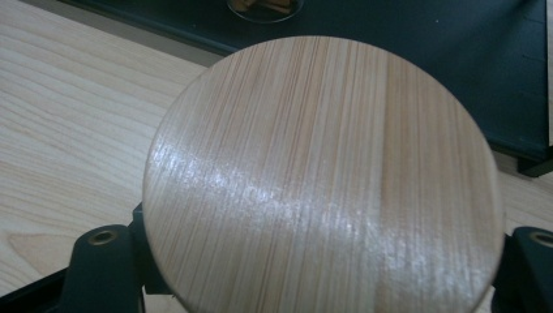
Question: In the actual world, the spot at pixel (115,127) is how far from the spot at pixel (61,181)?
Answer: Roughly 46 mm

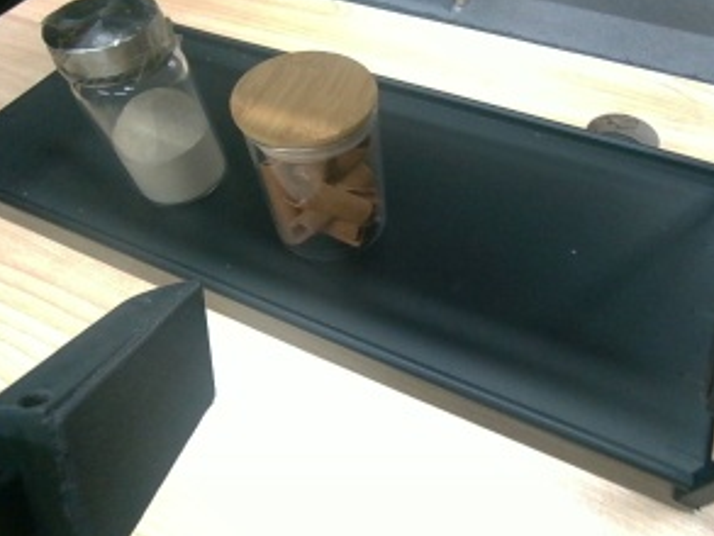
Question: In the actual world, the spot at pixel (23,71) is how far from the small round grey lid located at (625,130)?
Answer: Roughly 475 mm

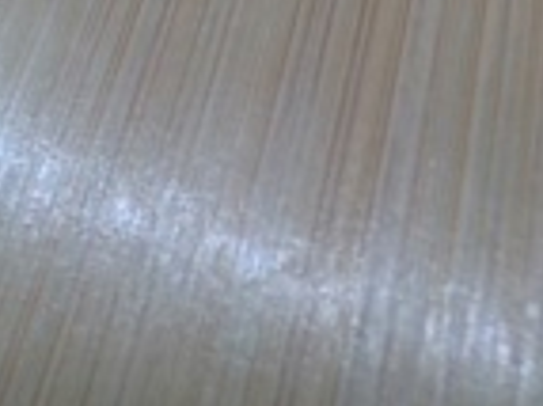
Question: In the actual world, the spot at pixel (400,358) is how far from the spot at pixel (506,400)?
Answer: Roughly 6 mm

